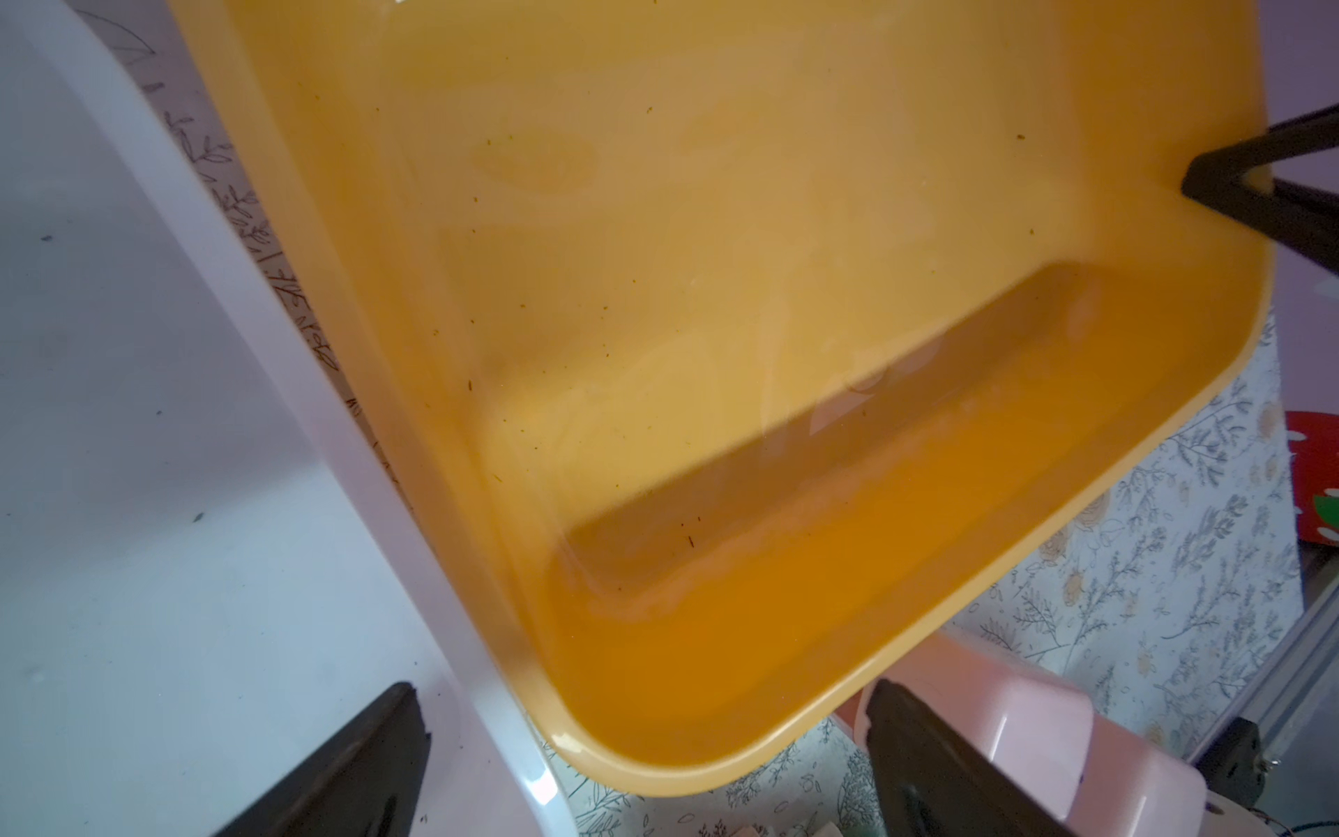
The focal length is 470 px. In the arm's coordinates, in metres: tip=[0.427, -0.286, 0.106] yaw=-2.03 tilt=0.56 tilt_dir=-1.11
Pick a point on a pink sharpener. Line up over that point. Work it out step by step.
Pink sharpener: pixel (1015, 732)
Going straight down, the gripper lands at: (573, 571)
Offset right in the image: about 0.138 m
Offset up in the image: about -0.048 m
Image right, in the arm's axes = (cos(yaw), sin(yaw)) = (cos(-2.03), sin(-2.03)) = (-0.443, -0.896)
Image up, in the arm's axes = (-sin(yaw), cos(yaw)) = (0.896, -0.443)
Move = offset right * image right + offset up * image up = 0.138 * (-0.443, -0.896) + (-0.048) * (0.896, -0.443) = (-0.104, -0.102) m
Goal = tip + move = (0.427, -0.286) + (-0.104, -0.102) = (0.323, -0.388) m
Distance to move = sqrt((-0.104)^2 + (-0.102)^2) = 0.146 m
Lined up to begin with (within 0.02 m)? 0.146 >= 0.02, so no
